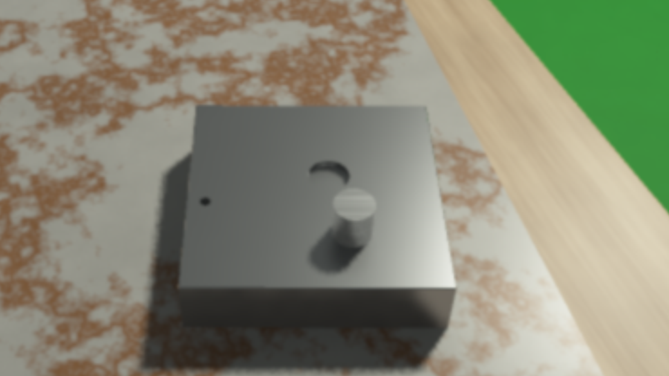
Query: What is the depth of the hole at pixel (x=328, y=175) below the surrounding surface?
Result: 0.4 centimetres
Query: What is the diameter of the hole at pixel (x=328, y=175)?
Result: 2.0 centimetres
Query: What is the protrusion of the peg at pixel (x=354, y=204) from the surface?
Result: 1.8 centimetres
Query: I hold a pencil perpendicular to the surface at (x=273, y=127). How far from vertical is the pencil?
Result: 0°
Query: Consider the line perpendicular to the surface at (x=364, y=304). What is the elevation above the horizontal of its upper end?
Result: 0°
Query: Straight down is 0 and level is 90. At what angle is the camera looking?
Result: 44°
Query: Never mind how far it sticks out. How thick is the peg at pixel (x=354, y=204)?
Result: 1.9 centimetres
